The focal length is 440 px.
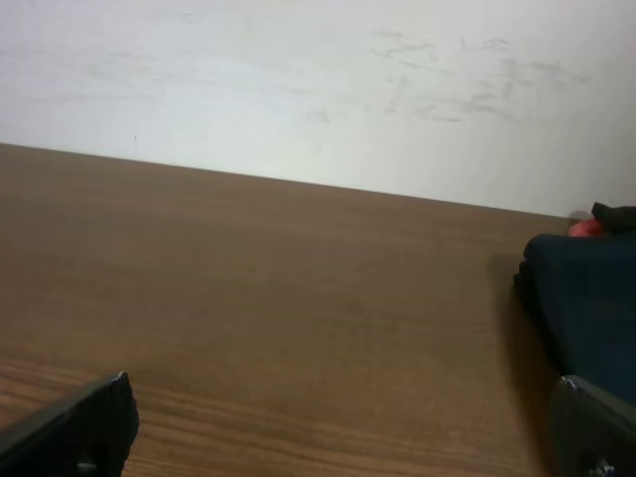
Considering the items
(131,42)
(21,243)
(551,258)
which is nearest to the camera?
(551,258)

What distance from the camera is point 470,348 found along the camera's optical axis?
359 millimetres

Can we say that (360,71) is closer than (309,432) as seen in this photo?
No

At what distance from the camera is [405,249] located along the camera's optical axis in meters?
0.490

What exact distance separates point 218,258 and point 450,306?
232 millimetres

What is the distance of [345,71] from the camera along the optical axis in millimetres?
552

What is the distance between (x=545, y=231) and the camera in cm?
54.9

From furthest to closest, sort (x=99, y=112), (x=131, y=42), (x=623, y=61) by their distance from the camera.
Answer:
(x=99, y=112), (x=131, y=42), (x=623, y=61)

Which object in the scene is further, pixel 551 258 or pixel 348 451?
pixel 551 258

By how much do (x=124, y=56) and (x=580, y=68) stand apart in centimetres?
57.5

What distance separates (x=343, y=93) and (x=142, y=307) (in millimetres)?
358

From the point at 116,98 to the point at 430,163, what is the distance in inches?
17.42

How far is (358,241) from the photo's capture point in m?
0.499

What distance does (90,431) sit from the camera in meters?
0.080

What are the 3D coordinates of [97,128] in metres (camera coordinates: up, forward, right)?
(0.159, 0.649, -0.317)

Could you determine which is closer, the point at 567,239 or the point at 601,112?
the point at 567,239

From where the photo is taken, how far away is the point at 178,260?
1.457ft

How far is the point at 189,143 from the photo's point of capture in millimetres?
636

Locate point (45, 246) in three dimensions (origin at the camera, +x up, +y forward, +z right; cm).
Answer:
(-0.8, 45.1, -27.0)

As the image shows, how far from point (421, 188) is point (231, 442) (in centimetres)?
43.6

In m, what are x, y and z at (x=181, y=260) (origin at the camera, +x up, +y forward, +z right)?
(-0.021, 0.444, -0.134)

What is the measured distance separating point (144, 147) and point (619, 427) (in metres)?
0.674

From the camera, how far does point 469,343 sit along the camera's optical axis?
1.199 feet
